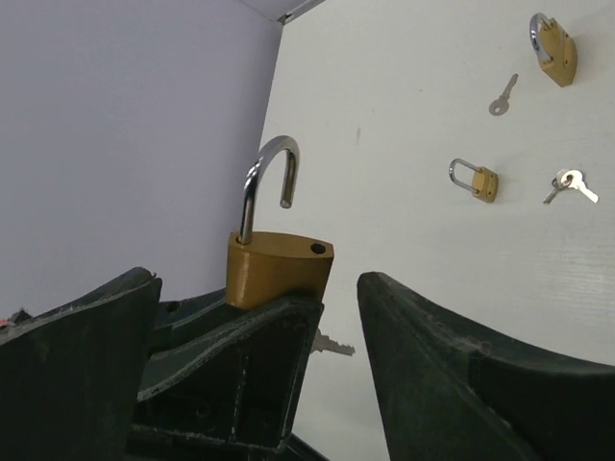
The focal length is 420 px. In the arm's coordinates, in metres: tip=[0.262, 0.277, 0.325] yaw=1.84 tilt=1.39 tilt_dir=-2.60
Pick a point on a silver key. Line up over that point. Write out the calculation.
Silver key: pixel (574, 175)
Spot straight below the gripper: (257, 279)
Error right in the image ~ 0.019 m
Error up in the image ~ 0.135 m
Image right, in the arm's axes = (cos(yaw), sin(yaw)) = (cos(1.84), sin(1.84)) = (-0.266, 0.964)
Image up, in the arm's axes = (-sin(yaw), cos(yaw)) = (-0.964, -0.266)
Move = error right * image right + error up * image up = 0.019 * (-0.266, 0.964) + 0.135 * (-0.964, -0.266) = (-0.135, -0.018) m
Goal = tip + move = (0.262, 0.277) + (-0.135, -0.018) = (0.127, 0.259) m
Distance to move = sqrt((-0.135)**2 + (-0.018)**2) = 0.136 m
Lined up to begin with (within 0.02 m)? 0.136 >= 0.02, so no
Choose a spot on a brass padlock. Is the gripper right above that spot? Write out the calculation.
Brass padlock: pixel (280, 263)
Spot straight below the gripper: (257, 279)
Error right in the image ~ 0.012 m
Error up in the image ~ 0.004 m
Image right, in the arm's axes = (cos(yaw), sin(yaw)) = (cos(1.84), sin(1.84)) = (-0.266, 0.964)
Image up, in the arm's axes = (-sin(yaw), cos(yaw)) = (-0.964, -0.266)
Move = error right * image right + error up * image up = 0.012 * (-0.266, 0.964) + 0.004 * (-0.964, -0.266) = (-0.007, 0.011) m
Goal = tip + move = (0.262, 0.277) + (-0.007, 0.011) = (0.255, 0.288) m
Distance to move = sqrt((-0.007)**2 + 0.011**2) = 0.013 m
Lined up (within 0.02 m)? 0.013 < 0.02, so yes
